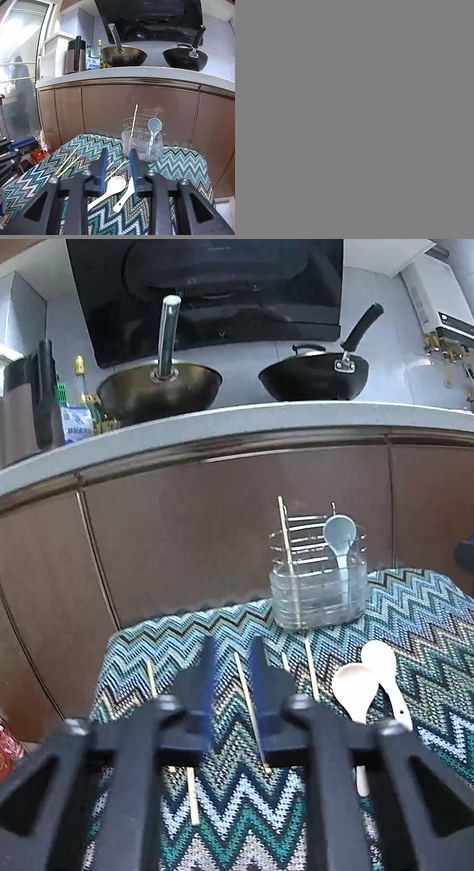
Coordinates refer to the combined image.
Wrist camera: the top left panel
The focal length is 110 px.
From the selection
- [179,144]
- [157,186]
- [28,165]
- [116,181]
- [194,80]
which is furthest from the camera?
[28,165]

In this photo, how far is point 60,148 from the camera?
42.0 cm

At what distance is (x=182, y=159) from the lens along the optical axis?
1.118ft

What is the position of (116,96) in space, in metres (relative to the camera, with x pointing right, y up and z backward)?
(-0.005, 0.097, -0.499)

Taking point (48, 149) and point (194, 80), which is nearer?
point (194, 80)

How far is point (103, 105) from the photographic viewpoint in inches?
21.26

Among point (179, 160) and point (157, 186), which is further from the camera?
point (179, 160)

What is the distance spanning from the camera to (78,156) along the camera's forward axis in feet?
1.310

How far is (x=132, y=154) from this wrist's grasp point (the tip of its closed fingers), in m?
0.023

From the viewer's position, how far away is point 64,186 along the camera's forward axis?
63mm

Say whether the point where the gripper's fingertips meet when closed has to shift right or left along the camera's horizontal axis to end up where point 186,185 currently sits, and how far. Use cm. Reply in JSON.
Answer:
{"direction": "right", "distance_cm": 4.6}

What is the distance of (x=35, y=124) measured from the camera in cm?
97.6

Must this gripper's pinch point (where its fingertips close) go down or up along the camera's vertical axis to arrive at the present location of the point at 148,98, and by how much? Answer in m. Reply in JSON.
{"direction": "up", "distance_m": 0.124}

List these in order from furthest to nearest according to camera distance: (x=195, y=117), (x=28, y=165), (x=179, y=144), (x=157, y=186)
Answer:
(x=28, y=165) > (x=179, y=144) > (x=195, y=117) > (x=157, y=186)

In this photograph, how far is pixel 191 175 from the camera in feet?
0.851

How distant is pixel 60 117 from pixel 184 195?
788mm

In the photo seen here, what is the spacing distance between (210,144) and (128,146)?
1.298 feet

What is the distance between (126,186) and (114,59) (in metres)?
0.696

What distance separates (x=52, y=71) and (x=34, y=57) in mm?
527

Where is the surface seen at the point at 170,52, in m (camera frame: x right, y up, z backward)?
(0.316, 0.392, -0.533)

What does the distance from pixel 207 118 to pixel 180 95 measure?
163 mm

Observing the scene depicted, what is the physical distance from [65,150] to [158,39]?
108.2cm

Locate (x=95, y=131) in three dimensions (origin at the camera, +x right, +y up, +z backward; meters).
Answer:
(-0.120, -0.075, -0.604)

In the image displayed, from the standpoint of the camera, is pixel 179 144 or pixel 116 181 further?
pixel 179 144

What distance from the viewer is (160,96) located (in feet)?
1.386

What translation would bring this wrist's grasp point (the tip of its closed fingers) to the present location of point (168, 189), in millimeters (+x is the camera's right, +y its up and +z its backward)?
(33, -7, 67)

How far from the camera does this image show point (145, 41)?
0.855 m
